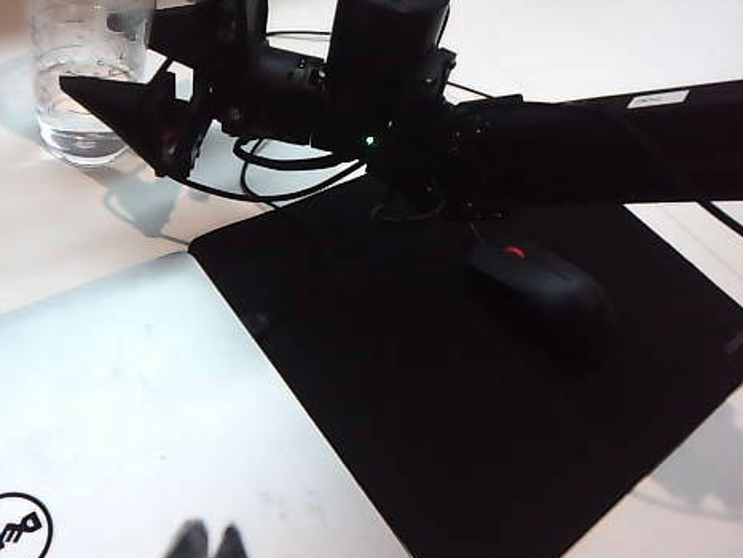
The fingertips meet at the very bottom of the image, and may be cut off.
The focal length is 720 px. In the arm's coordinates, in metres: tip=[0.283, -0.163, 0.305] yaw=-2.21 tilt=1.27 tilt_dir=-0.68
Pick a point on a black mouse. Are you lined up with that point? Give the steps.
Black mouse: pixel (550, 300)
Going straight down, the gripper lands: below the picture
Offset right in the picture ≈ 0.231 m
Offset up in the picture ≈ 0.286 m
Picture right, in the arm's axes = (cos(yaw), sin(yaw)) = (cos(-2.21), sin(-2.21)) = (-0.597, -0.803)
Picture up, in the arm's axes = (-sin(yaw), cos(yaw)) = (0.803, -0.597)
Move = offset right × picture right + offset up × picture up = 0.231 × (-0.597, -0.803) + 0.286 × (0.803, -0.597) = (0.092, -0.356) m
Target = tip + move = (0.283, -0.163) + (0.092, -0.356) = (0.375, -0.519) m
Length of the move = √(0.092² + (-0.356)²) = 0.368 m
Lined up (within 0.02 m)? 0.368 ≥ 0.02, so no
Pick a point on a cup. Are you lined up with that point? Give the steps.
Cup: pixel (85, 29)
Going straight down, the gripper lands: below the picture
Offset right in the picture ≈ -0.091 m
Offset up in the picture ≈ 0.354 m
Picture right, in the arm's axes = (cos(yaw), sin(yaw)) = (cos(-2.21), sin(-2.21)) = (-0.597, -0.803)
Picture up, in the arm's axes = (-sin(yaw), cos(yaw)) = (0.803, -0.597)
Move = offset right × picture right + offset up × picture up = -0.091 × (-0.597, -0.803) + 0.354 × (0.803, -0.597) = (0.339, -0.138) m
Target = tip + move = (0.283, -0.163) + (0.339, -0.138) = (0.622, -0.301) m
Length of the move = √(0.339² + (-0.138)²) = 0.366 m
Lined up (within 0.02 m)? 0.366 ≥ 0.02, so no
